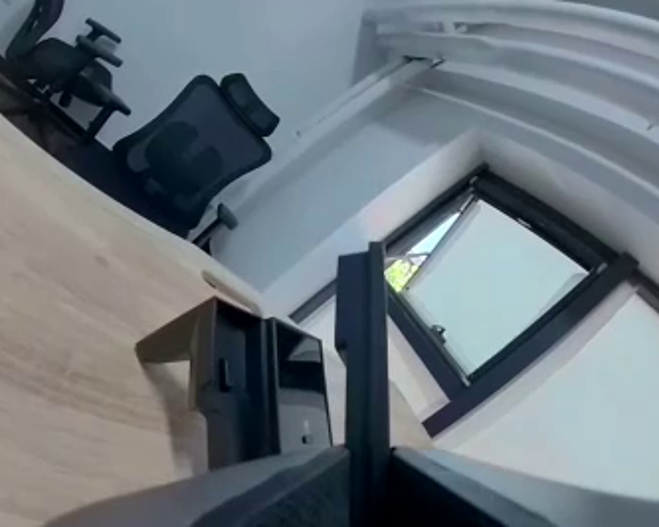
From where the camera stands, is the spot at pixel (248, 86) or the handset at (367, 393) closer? the handset at (367, 393)
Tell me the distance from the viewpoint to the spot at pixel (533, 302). 1.11 m
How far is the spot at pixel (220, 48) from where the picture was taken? 1.57 m
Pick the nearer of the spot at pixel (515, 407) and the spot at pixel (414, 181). the spot at pixel (515, 407)
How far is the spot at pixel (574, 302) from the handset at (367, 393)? 1.15 m
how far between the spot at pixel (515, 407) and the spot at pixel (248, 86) 1.76 m
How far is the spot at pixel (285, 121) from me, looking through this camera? 1.99 m
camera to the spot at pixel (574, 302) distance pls 0.86 m
